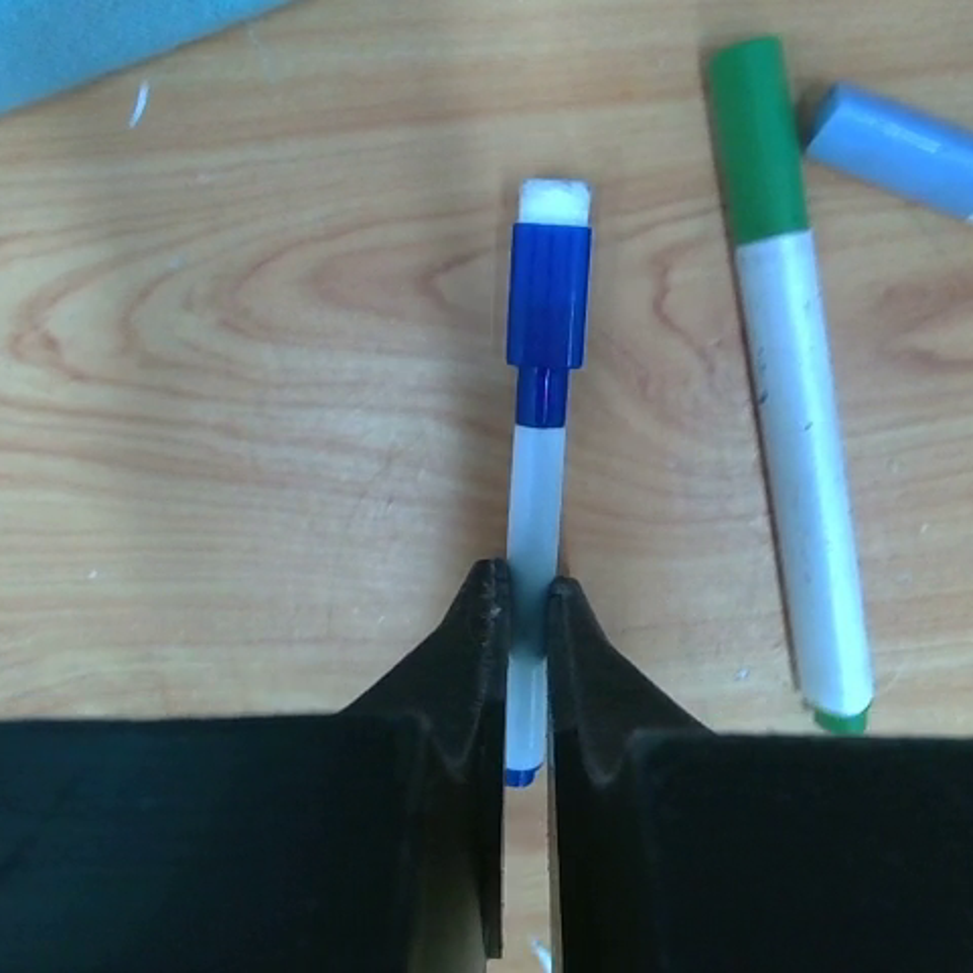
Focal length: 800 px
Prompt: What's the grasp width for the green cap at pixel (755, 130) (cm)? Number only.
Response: 1.3

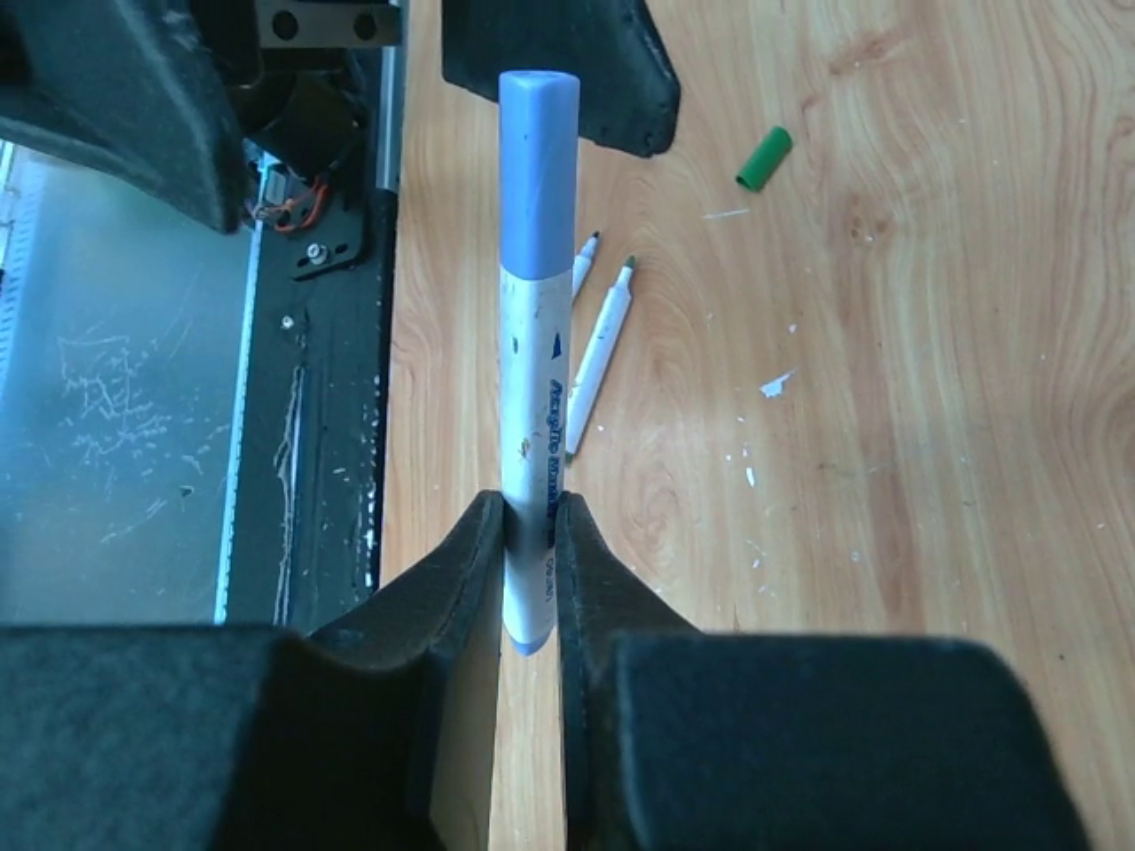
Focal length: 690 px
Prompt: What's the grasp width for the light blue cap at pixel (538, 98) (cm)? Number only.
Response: 1.2

